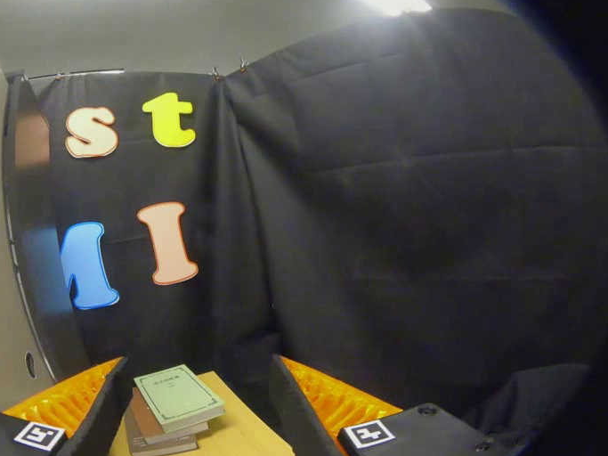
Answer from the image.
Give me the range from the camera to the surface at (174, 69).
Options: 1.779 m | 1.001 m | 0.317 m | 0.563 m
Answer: 1.001 m
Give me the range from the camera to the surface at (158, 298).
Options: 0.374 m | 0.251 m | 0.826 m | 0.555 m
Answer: 0.826 m
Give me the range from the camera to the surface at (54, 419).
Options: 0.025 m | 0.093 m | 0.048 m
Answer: 0.048 m
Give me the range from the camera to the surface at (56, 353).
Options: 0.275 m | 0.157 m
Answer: 0.275 m
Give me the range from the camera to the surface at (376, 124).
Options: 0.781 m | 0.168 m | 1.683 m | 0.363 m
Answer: 0.781 m
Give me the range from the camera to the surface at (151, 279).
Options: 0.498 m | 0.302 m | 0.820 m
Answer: 0.820 m
